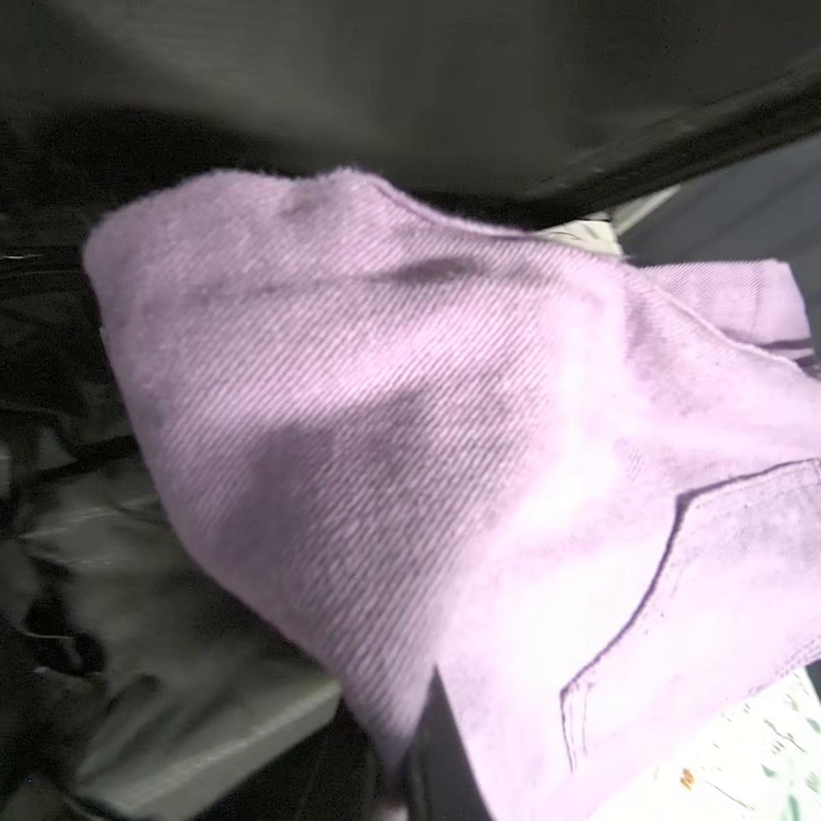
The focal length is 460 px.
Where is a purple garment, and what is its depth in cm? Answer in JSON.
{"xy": [505, 457], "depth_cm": 9.8}
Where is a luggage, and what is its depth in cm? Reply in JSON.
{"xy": [158, 78], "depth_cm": 12.0}
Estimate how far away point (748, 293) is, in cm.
22.2
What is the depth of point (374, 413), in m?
0.095
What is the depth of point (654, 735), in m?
0.158
